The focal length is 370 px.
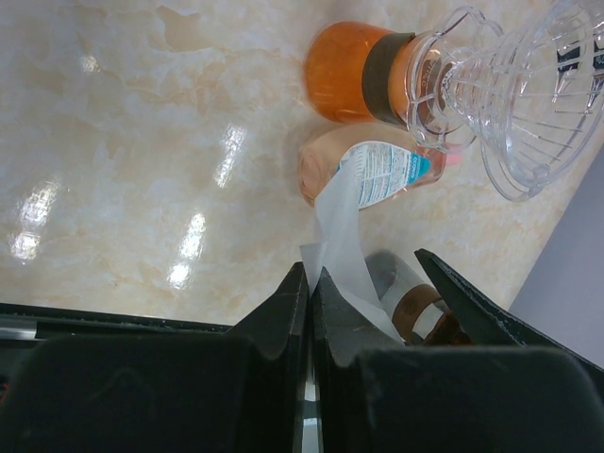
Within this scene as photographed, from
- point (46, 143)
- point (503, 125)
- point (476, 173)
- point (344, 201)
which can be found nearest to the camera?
point (344, 201)

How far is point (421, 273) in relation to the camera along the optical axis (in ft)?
1.817

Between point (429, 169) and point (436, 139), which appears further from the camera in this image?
point (429, 169)

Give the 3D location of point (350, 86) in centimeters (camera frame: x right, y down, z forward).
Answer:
(3.5, -11.3, 29.5)

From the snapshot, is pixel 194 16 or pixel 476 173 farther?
pixel 476 173

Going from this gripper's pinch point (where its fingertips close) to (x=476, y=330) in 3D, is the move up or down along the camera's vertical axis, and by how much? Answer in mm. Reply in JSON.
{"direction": "down", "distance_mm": 31}

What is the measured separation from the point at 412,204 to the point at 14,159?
1.357 ft

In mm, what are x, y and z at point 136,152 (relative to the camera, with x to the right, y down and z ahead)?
(-134, -59, 289)

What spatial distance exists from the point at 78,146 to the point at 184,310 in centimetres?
17.7

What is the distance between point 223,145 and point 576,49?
0.848 ft

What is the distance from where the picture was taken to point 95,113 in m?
0.265

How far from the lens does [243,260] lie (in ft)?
1.243

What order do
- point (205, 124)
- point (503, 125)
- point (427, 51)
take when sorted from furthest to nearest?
point (205, 124)
point (427, 51)
point (503, 125)

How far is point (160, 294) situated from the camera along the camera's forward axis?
345 millimetres

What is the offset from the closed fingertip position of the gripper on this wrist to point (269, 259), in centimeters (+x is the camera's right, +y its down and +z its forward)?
(-4.1, 1.5, 24.6)

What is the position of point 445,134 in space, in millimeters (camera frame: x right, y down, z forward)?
(102, -68, 269)

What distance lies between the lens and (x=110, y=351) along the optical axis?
33mm

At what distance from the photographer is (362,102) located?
294mm

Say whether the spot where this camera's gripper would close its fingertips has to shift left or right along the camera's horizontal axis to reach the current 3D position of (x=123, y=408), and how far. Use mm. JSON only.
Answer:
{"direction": "left", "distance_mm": 16}

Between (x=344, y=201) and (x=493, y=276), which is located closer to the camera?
(x=344, y=201)

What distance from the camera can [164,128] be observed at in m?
0.293

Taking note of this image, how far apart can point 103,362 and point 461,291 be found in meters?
0.165

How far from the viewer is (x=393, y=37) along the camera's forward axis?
0.881ft

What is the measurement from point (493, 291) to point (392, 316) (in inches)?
15.00

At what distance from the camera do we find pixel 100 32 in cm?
24.9

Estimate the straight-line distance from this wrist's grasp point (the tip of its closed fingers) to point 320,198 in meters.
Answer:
0.031

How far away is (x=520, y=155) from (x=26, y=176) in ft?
1.092
